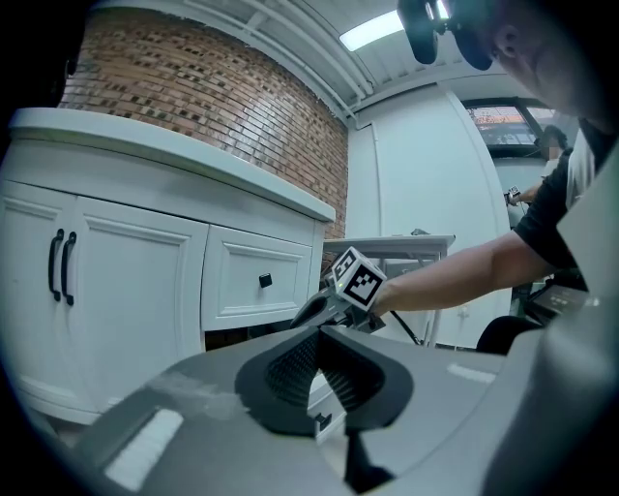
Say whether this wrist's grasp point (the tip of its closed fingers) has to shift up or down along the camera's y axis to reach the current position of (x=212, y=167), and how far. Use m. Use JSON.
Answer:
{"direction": "up", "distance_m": 0.216}

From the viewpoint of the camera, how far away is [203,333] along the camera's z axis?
10.04 inches

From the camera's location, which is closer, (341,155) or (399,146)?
(399,146)

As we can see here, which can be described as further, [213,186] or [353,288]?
[213,186]

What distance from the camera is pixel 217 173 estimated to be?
9.82 inches

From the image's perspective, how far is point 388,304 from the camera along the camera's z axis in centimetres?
24.9

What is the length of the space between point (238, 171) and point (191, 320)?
32.5 centimetres

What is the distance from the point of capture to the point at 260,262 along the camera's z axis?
352 millimetres

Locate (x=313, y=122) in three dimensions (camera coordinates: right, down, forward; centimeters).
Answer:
(1.4, -111.8, 104.6)

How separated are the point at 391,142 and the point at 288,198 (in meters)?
1.37

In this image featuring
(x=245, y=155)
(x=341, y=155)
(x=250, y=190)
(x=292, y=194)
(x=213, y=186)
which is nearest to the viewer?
(x=213, y=186)

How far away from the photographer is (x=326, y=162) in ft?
3.72

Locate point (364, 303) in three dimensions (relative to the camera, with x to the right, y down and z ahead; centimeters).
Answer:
(8.1, 8.5, 21.4)

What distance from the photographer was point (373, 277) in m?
0.21

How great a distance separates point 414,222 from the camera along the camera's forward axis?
0.92 meters

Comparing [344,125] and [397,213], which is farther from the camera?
[344,125]

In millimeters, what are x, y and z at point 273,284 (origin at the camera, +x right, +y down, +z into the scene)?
(-105, 93, 378)

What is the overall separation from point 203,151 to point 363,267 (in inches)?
14.08

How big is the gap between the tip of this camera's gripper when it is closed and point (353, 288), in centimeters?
11.4

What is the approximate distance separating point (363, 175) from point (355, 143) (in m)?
0.45

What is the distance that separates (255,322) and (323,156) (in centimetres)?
127.3

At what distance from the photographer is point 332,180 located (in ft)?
3.88

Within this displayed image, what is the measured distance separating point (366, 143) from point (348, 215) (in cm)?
80.1

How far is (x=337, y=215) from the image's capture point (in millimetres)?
1212

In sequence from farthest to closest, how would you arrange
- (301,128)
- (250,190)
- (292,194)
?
(301,128) > (292,194) > (250,190)

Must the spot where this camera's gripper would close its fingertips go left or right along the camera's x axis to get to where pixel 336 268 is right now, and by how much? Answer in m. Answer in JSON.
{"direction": "right", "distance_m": 0.037}

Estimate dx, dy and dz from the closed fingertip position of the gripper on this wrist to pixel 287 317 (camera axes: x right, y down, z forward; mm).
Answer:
(-79, 143, 289)
